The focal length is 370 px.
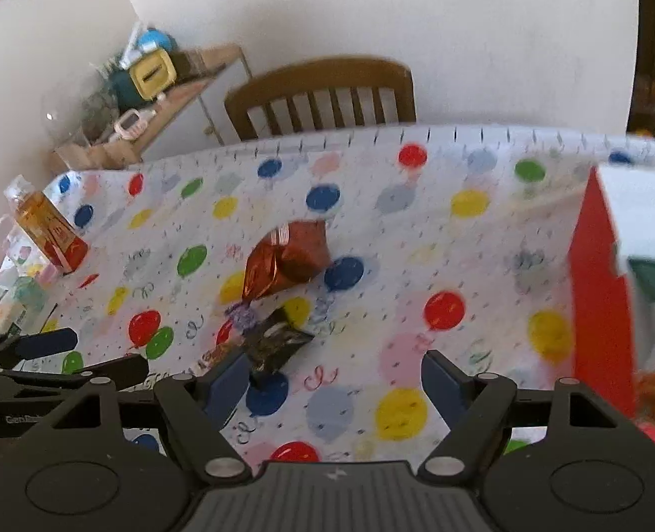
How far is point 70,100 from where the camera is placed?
0.75m

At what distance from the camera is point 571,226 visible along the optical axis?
32.9cm

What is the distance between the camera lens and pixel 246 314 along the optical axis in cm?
36.0

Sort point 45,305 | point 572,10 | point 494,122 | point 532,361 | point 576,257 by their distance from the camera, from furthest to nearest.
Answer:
point 494,122 → point 572,10 → point 45,305 → point 576,257 → point 532,361

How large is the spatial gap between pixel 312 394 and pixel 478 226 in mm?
233

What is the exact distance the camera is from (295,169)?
517 mm

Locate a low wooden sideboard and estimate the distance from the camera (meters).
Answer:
(174, 99), 0.888 meters

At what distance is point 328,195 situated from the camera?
46.1cm

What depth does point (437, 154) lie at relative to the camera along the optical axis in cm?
45.8

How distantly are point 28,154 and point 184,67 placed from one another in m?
0.59

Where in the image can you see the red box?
(600, 285)

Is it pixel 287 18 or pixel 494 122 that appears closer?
pixel 287 18

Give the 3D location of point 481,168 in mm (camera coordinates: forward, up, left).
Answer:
(422, 119, -188)

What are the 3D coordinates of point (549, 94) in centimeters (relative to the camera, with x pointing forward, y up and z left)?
(94.0, 54.3, -69.5)

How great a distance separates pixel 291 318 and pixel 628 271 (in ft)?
1.10

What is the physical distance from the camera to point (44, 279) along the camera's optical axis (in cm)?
52.0

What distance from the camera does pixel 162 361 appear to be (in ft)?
1.17

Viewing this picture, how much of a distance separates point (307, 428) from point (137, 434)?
15.5 cm
